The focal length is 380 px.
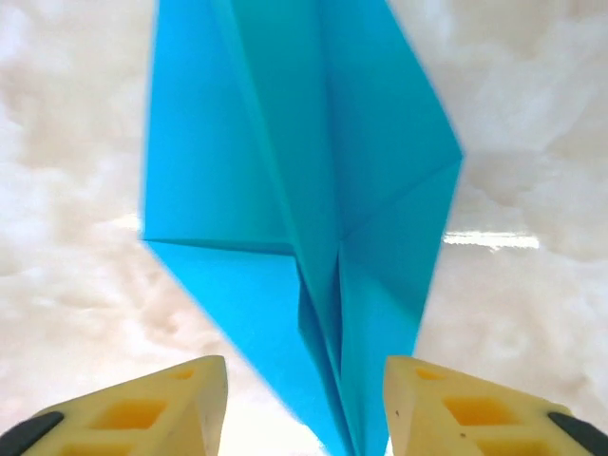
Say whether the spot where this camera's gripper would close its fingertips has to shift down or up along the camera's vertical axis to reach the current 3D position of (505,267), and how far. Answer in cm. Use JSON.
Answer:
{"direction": "up", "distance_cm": 2.3}

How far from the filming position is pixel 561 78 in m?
0.12

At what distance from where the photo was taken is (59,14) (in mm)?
132

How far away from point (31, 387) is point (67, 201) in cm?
7.9

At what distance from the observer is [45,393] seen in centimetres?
15.1

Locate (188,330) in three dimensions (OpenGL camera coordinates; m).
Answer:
(-0.044, -0.037, -0.142)

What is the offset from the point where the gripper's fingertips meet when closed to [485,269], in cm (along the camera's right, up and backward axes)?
(6.4, 2.2, -3.8)

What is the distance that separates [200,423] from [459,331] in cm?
9.7

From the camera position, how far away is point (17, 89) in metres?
0.14

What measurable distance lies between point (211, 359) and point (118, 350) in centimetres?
8.0

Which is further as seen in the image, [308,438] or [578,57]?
[308,438]

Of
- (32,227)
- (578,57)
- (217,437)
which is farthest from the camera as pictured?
(32,227)

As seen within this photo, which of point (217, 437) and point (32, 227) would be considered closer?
point (217, 437)

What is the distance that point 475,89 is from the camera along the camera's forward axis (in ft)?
0.41

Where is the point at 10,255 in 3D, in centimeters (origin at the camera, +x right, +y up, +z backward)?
(-11.5, -0.9, -14.4)

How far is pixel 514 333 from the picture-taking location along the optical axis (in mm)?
133

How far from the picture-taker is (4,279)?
0.478 feet

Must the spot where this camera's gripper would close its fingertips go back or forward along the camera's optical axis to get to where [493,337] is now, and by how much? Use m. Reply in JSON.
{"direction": "forward", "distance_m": 0.041}

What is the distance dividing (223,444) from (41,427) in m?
0.10

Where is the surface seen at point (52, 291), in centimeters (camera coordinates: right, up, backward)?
(-9.8, -2.3, -14.5)

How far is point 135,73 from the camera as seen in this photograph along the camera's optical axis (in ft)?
0.43

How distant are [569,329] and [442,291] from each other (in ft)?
0.15

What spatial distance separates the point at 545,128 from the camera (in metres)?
0.12

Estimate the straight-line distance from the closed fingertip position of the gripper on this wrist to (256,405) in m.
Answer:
0.06

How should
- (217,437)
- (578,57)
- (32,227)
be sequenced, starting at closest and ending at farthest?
1. (217,437)
2. (578,57)
3. (32,227)

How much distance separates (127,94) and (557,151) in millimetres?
151
